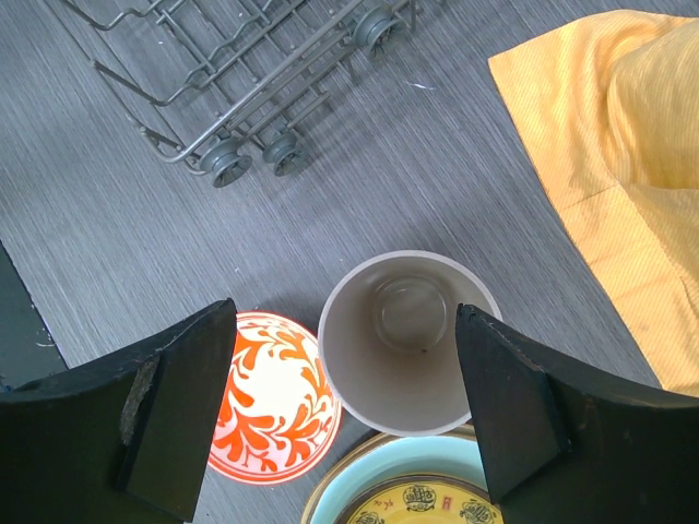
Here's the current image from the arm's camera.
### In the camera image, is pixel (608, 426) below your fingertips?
Yes.

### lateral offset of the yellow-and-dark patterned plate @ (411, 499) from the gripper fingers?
1.8in right.

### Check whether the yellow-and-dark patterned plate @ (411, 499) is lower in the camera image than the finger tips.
Yes.

